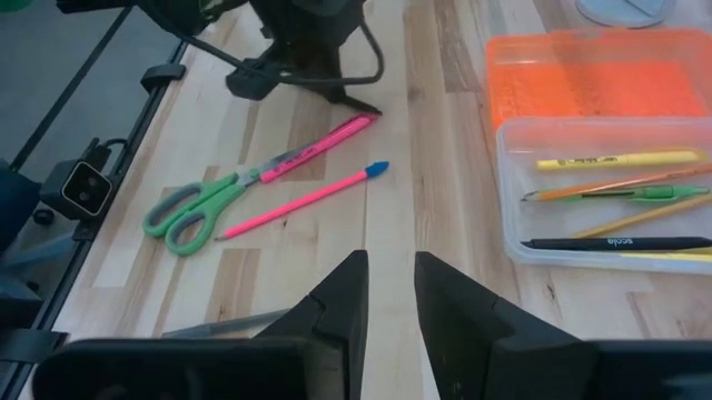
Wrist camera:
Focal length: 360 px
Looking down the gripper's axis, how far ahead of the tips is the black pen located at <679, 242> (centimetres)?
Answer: Roughly 15.3 cm ahead of the tips.
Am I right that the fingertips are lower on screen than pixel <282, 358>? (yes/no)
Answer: No.
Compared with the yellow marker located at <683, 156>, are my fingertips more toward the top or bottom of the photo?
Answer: The fingertips are closer to the bottom edge than the yellow marker located at <683, 156>.
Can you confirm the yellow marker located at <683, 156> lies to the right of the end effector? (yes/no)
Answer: yes
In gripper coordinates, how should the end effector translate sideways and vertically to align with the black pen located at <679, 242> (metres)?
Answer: Shift 0.235 m to the right and 0.070 m down.
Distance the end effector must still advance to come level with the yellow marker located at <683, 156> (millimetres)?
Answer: The yellow marker located at <683, 156>: 211 mm.
